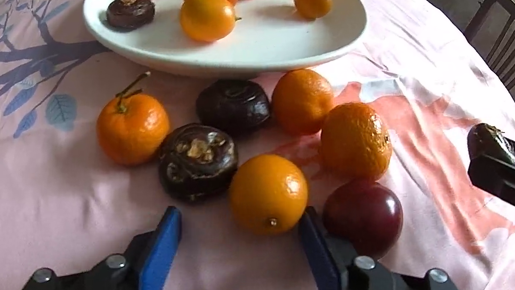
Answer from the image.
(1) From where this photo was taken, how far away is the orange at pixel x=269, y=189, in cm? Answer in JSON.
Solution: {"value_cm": 10.4}
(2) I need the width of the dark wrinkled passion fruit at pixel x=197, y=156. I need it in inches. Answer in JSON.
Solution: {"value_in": 1.5}
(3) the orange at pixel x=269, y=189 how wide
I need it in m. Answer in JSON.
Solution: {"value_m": 0.034}
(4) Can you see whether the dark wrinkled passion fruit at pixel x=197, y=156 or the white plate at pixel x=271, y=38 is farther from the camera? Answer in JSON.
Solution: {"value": "white plate"}
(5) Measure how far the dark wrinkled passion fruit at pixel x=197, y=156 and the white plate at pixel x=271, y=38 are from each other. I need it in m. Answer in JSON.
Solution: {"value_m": 0.127}
